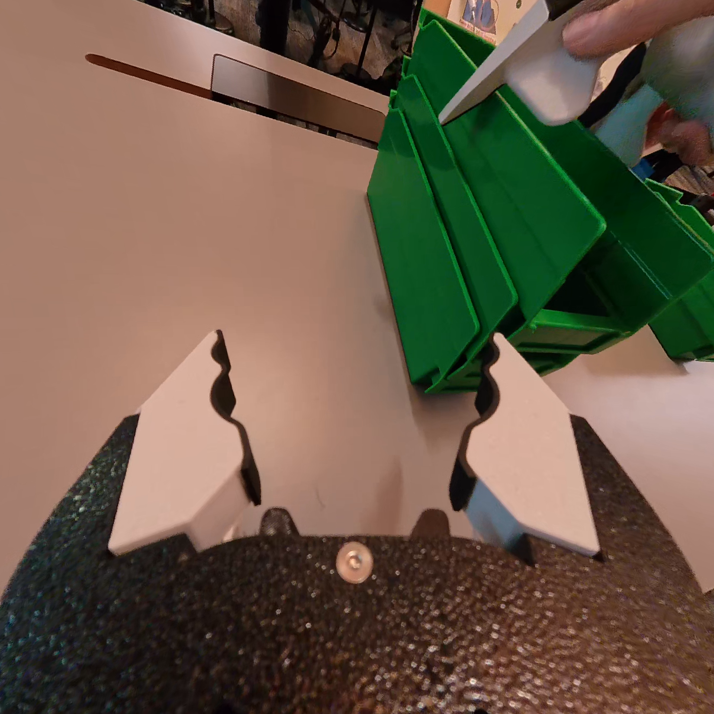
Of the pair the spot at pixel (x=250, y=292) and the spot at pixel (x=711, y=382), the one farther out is the spot at pixel (x=711, y=382).
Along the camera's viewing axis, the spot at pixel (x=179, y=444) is 7.5 cm out.
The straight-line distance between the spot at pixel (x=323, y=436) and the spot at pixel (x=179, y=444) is 15.8 cm.
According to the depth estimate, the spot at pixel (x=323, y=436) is 22.7 cm from the camera.
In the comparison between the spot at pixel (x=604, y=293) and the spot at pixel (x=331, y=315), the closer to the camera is the spot at pixel (x=604, y=293).
